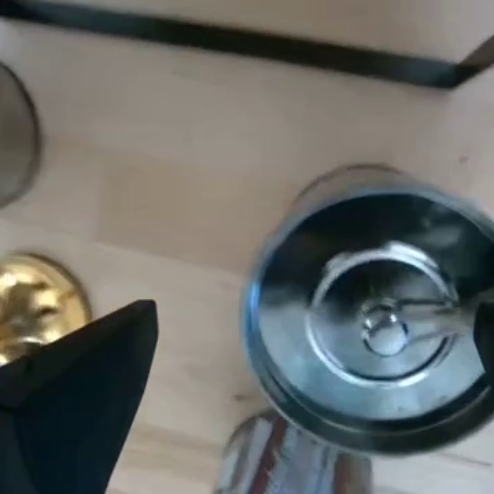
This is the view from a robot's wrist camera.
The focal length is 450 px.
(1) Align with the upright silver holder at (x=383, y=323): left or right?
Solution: right
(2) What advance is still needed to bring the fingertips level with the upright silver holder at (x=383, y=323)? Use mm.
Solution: 6
